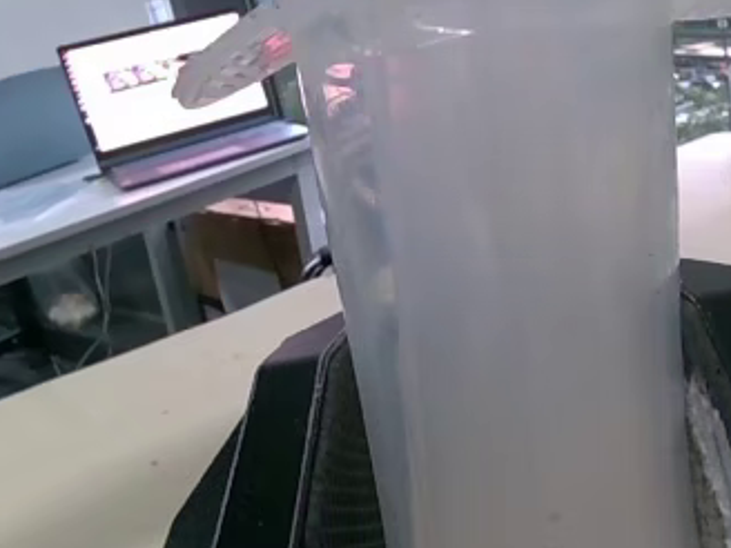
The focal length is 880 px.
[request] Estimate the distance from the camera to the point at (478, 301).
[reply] 0.075 m
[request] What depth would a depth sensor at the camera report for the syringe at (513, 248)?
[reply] 0.074 m
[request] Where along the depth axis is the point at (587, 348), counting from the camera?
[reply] 0.075 m
